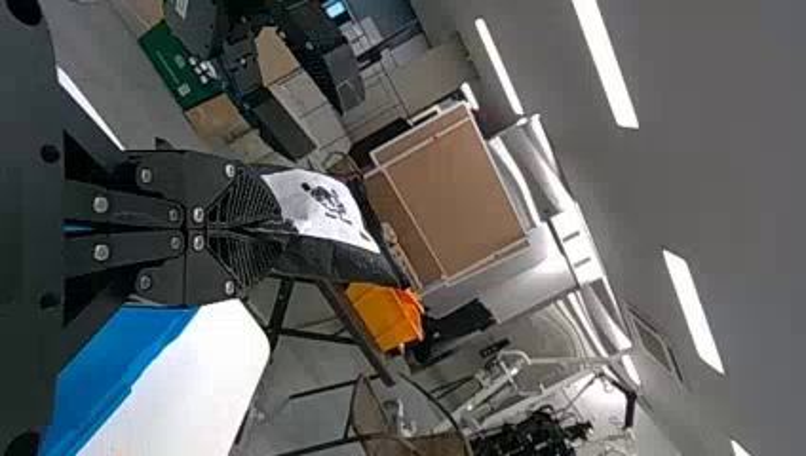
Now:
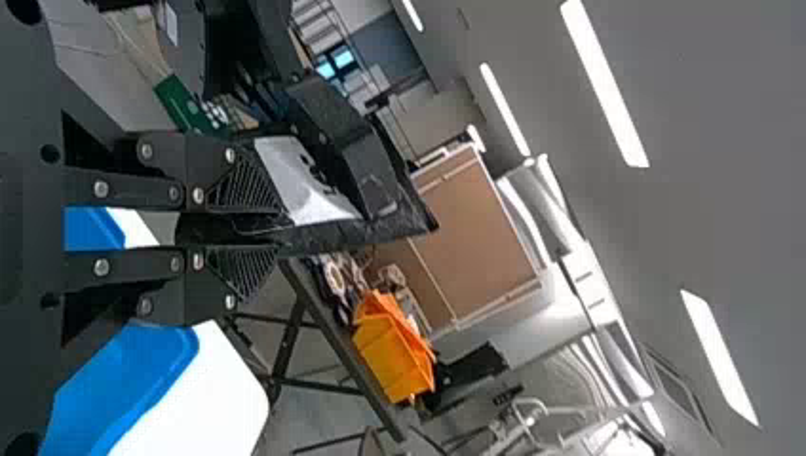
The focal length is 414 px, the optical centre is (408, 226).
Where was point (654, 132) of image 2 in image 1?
[646, 93]
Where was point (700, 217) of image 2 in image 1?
[685, 179]
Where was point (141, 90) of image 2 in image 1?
[127, 45]
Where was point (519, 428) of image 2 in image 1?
[503, 377]
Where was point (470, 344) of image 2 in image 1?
[459, 301]
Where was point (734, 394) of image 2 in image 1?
[705, 346]
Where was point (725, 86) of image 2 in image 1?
[717, 47]
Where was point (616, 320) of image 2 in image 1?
[601, 278]
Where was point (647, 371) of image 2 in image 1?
[626, 326]
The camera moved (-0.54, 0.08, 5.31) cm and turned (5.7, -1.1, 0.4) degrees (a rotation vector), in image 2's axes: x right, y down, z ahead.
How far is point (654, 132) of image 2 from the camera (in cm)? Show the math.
Match in image 1: (646, 93)
Lens distortion: small
With the camera's turn undone = (646, 93) rotated by (-5.7, 1.1, -0.4) degrees = (649, 134)
Shift in x = 649 - 654 = -5 px, too small to triangulate
Depth by eye ≈ 287.6 cm
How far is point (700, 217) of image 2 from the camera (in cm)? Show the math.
Match in image 1: (685, 179)
Lens distortion: small
With the camera's turn undone = (685, 179) rotated by (-5.7, 1.1, -0.4) degrees = (695, 218)
Shift in x = 695 - 700 = -5 px, too small to triangulate
Depth by eye ≈ 285.2 cm
